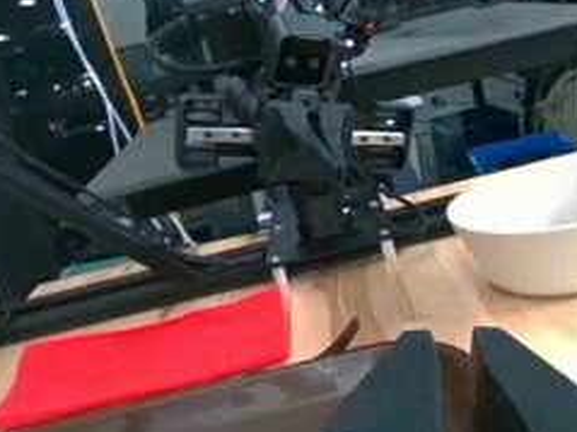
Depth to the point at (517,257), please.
Around 55.3 centimeters
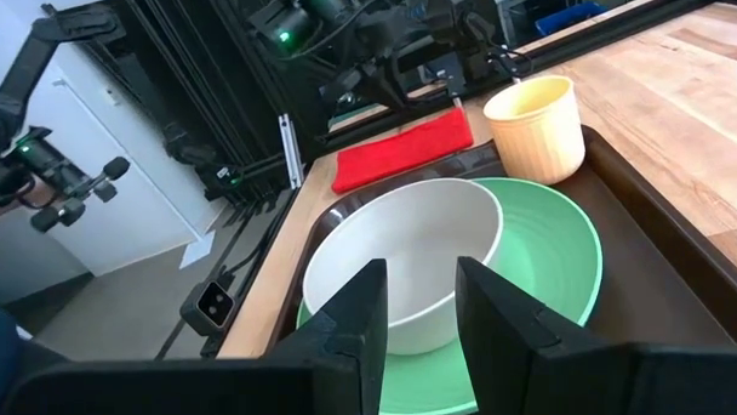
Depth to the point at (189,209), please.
Around 333.7 centimeters
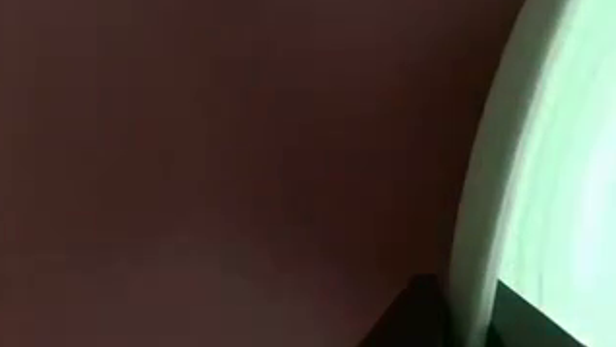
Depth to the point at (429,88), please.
Around 20.7 centimeters
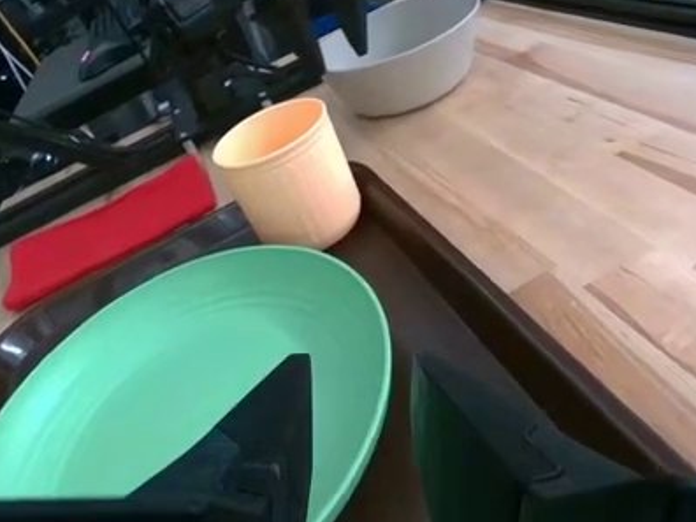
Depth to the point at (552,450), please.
Around 6.7 centimeters
